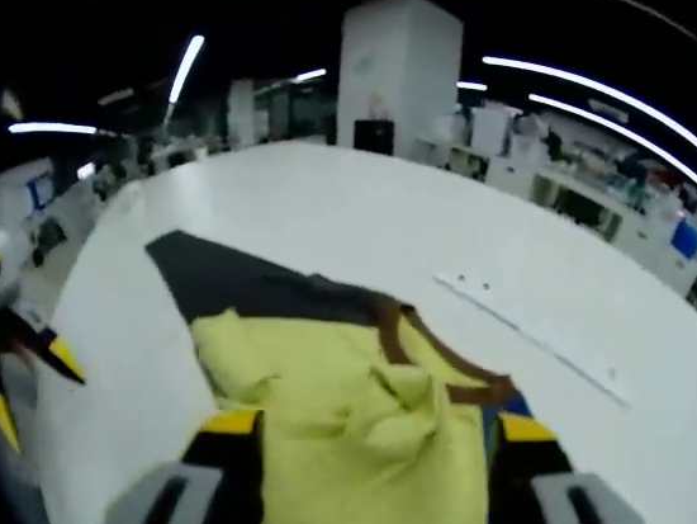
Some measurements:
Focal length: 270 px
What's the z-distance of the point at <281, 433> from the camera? Around 133 mm.
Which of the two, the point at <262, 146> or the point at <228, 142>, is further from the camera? The point at <228, 142> is further.
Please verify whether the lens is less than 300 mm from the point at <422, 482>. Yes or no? yes
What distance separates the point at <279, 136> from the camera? It's about 5006 mm away.
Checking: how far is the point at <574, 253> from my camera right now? Around 424 mm.
